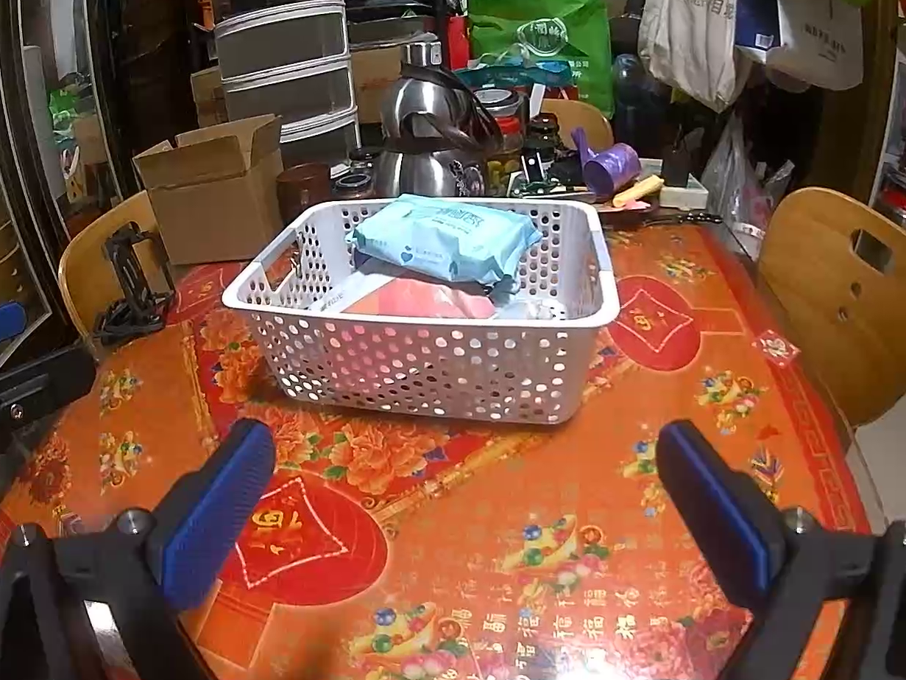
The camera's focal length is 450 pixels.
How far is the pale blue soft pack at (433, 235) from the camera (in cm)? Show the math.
Physical size ≈ 14.0 cm
Opposite edges: (364, 220), (522, 255)
Apparent size = √((522 − 364)² + (255 − 220)²) = 162 px
Depth = focal length × physical size / apparent size = 450 × 14.0 / 162 = 38.9 cm
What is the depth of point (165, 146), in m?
0.625
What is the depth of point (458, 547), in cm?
27.3
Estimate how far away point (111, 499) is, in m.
0.284
